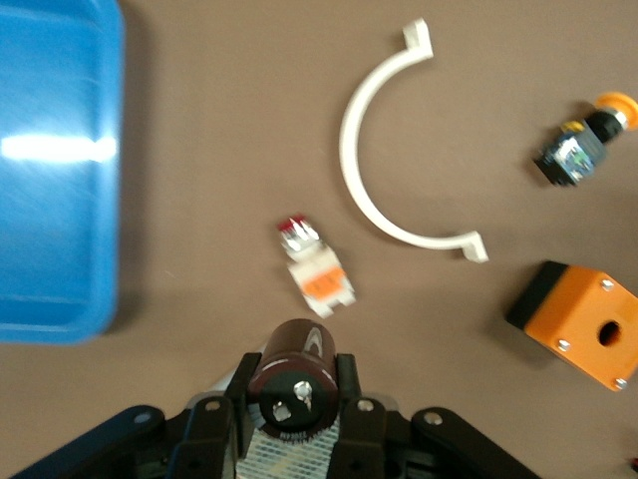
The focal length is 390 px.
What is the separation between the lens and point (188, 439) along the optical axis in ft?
0.312

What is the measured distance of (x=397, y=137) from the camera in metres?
0.325

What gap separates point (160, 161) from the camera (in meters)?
0.306

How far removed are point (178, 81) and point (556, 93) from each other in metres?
0.320

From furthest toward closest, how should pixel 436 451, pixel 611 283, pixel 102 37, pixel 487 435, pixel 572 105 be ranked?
pixel 487 435 → pixel 572 105 → pixel 611 283 → pixel 102 37 → pixel 436 451

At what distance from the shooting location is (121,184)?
0.997 feet

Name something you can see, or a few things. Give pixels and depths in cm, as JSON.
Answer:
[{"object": "black-blue switch", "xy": [583, 144], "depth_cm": 31.7}, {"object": "white-and-orange indicator", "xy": [314, 267], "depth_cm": 30.1}, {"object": "capacitor", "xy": [295, 375], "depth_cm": 12.9}]

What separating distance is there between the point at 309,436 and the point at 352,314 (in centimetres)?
21.3

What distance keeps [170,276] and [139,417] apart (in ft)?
0.734

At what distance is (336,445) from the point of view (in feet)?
0.304

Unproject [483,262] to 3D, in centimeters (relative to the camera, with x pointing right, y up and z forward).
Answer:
(14.7, -1.7, 35.0)

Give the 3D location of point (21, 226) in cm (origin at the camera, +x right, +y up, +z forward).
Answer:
(-23.4, 1.4, 29.8)

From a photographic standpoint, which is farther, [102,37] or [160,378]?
[160,378]

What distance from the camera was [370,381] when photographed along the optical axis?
352 millimetres

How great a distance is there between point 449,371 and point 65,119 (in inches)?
15.23

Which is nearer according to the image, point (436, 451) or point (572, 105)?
point (436, 451)

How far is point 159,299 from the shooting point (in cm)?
32.0

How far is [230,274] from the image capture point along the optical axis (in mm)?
324
